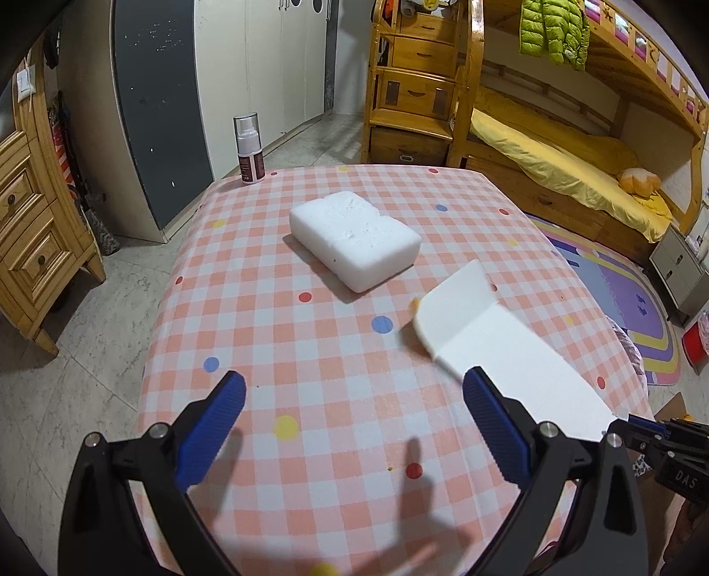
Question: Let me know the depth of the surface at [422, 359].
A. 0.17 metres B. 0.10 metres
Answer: A

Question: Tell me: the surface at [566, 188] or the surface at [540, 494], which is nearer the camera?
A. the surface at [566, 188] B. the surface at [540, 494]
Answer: B

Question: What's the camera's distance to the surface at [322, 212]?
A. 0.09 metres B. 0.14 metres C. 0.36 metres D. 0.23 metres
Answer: D

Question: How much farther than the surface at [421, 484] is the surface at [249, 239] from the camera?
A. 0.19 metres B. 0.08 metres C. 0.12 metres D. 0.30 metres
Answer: C

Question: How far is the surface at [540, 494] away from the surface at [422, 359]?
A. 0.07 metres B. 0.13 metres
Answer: B

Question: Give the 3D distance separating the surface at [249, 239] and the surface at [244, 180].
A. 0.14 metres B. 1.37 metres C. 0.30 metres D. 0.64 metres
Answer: A

